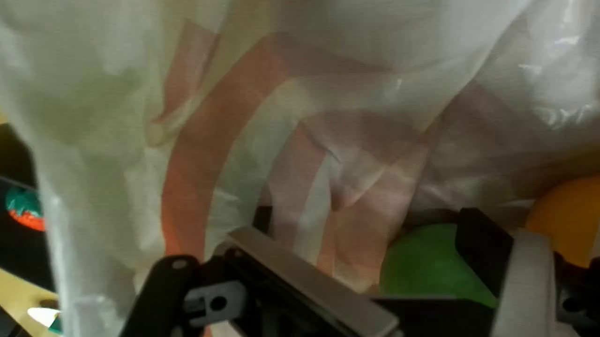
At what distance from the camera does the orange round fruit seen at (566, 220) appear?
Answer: 15 cm from the camera.
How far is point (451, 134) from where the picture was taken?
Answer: 16 cm from the camera.
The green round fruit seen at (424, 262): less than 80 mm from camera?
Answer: No
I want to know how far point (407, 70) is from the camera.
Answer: It's 14 cm away.
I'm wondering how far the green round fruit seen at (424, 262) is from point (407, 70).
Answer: That's roughly 9 cm.
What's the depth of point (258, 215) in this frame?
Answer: It's 14 cm away.
